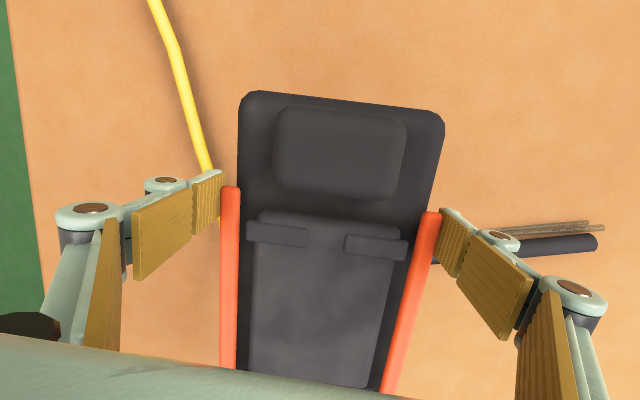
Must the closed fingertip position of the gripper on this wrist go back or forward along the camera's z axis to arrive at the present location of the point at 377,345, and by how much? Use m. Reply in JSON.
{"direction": "forward", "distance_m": 0.048}

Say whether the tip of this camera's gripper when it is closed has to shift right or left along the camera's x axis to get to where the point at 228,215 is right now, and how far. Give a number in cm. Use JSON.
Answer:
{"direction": "left", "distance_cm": 7.0}

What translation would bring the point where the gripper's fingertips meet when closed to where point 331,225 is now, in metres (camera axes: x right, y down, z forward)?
(0.002, 0.008, -0.002)

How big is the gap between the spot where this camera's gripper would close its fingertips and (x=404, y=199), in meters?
0.056

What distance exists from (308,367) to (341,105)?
210 mm

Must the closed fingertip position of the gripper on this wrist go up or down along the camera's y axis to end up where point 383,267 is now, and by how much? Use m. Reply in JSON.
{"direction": "down", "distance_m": 0.039}

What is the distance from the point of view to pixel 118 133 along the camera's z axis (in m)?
0.412

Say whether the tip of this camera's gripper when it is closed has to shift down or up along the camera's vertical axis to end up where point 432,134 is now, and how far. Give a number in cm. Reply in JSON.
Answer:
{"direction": "up", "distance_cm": 5.4}

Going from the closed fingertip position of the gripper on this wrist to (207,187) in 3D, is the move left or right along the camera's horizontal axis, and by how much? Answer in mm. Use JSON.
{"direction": "left", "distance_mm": 76}

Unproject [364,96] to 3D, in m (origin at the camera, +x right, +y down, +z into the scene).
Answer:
(0.061, -0.141, 0.387)

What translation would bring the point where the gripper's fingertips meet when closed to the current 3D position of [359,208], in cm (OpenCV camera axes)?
(2.3, -0.4, 1.0)

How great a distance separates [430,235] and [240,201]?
0.140 meters

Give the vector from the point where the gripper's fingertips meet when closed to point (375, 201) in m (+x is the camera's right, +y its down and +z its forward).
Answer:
(0.034, -0.009, 0.008)

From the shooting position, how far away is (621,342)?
1.587 ft

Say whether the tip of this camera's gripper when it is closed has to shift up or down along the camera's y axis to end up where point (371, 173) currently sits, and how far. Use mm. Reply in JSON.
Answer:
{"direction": "up", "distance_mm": 26}

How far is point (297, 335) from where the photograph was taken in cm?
22.7

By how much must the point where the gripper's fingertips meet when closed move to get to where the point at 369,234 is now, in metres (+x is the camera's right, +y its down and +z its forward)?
(0.028, 0.014, -0.003)

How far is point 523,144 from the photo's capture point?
1.304 ft

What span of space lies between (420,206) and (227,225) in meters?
0.140

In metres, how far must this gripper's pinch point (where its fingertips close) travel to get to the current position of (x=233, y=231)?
0.069
